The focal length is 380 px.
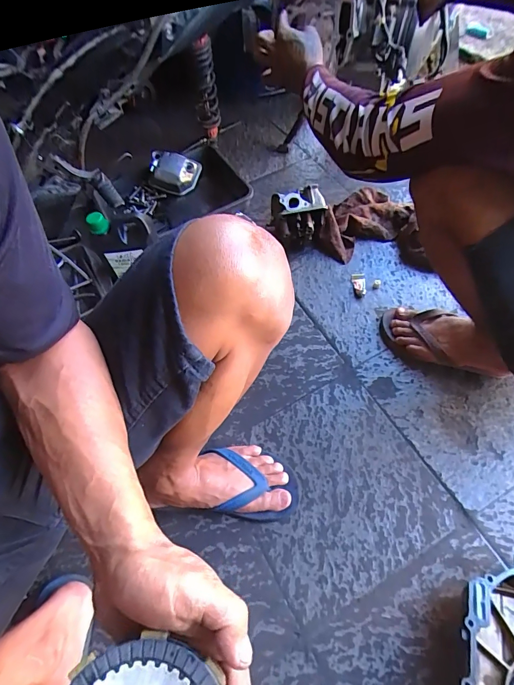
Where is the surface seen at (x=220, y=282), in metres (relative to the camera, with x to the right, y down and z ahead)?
(-0.028, -0.046, 0.288)

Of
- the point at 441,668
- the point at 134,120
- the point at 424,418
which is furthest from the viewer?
the point at 134,120

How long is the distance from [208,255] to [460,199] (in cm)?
28.9

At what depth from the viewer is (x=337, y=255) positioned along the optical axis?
0.853 m

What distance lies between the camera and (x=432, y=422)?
2.160ft

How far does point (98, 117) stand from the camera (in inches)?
30.40

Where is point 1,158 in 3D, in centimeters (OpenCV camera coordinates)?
(-14.1, -10.2, 20.8)

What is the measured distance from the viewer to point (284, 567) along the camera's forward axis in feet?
1.847

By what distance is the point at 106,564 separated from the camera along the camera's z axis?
10.14 inches

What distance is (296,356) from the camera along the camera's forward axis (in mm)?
742

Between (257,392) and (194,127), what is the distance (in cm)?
78.3

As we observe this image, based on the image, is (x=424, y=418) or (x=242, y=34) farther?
(x=242, y=34)

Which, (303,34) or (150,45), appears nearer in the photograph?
(303,34)

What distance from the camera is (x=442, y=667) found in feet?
1.616

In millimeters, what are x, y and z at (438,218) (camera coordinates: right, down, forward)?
(209, -143, 436)

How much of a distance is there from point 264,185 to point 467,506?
858 mm

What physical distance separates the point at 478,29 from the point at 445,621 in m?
1.938

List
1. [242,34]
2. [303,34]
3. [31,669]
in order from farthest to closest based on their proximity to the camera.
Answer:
[242,34]
[303,34]
[31,669]

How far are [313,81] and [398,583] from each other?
727 millimetres

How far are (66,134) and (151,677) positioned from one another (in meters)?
0.893

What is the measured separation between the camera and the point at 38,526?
1.328 feet

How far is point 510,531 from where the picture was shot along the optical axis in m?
0.566

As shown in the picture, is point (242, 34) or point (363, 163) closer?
point (363, 163)
